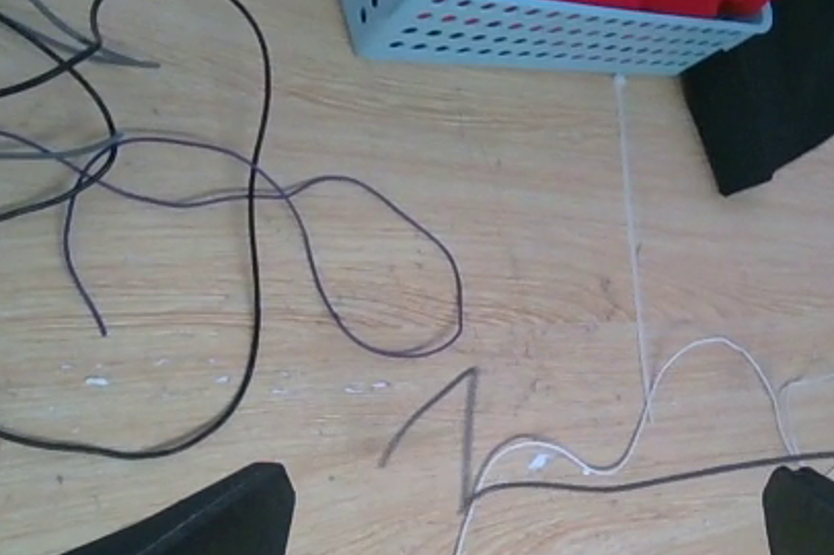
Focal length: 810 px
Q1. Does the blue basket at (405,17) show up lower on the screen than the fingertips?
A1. No.

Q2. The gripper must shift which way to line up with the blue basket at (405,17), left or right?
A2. My answer: left.

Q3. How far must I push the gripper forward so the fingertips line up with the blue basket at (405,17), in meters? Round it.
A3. About 0.32 m along the axis.

